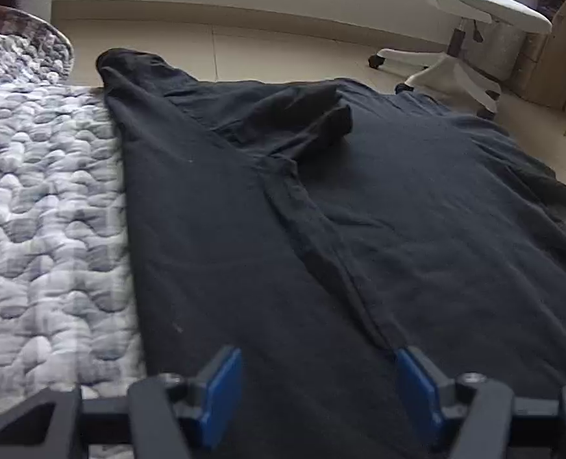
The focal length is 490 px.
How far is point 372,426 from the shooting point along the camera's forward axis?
0.178 metres

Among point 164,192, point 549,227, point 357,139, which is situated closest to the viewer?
point 164,192

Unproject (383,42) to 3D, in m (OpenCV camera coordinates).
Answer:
(0.487, -0.930, 2.248)

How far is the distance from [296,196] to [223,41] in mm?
1803

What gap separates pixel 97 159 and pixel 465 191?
256 millimetres

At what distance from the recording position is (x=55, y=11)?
1.847m

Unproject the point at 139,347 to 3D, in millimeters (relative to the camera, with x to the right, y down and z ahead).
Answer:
(-61, 49, 195)

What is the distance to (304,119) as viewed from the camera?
0.363 meters

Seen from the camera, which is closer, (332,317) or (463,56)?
(332,317)

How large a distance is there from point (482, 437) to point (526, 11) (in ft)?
6.028

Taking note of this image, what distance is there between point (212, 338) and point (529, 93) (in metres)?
2.407

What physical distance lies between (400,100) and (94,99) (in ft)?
0.953

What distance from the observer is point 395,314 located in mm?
225

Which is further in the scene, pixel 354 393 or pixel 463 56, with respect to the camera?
pixel 463 56

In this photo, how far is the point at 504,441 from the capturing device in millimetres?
70

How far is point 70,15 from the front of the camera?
1.887 m

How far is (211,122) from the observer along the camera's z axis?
33.9 cm

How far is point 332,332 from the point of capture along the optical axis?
0.700 ft

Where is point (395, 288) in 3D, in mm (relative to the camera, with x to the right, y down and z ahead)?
(57, 30, 240)

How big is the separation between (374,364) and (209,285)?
0.083 meters

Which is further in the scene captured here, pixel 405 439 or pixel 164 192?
pixel 164 192

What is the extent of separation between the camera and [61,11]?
186.4 cm

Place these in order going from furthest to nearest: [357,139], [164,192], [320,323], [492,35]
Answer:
[492,35] > [357,139] > [164,192] > [320,323]
